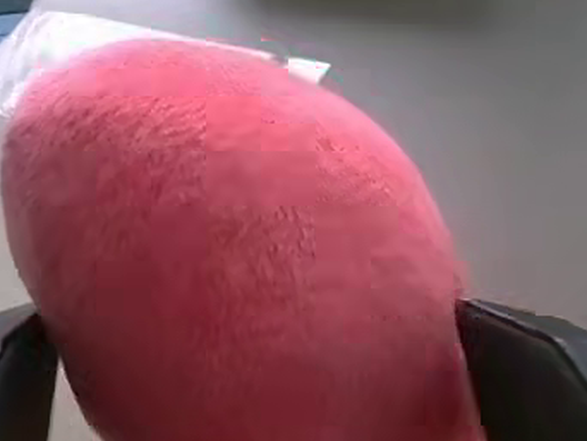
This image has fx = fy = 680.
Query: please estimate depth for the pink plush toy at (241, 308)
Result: ~8.1 centimetres
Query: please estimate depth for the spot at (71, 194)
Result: ~8.4 centimetres
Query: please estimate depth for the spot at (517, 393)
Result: ~8.8 centimetres
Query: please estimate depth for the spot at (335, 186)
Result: ~9.0 centimetres
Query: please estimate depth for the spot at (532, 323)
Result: ~8.9 centimetres
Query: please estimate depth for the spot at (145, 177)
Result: ~8.3 centimetres
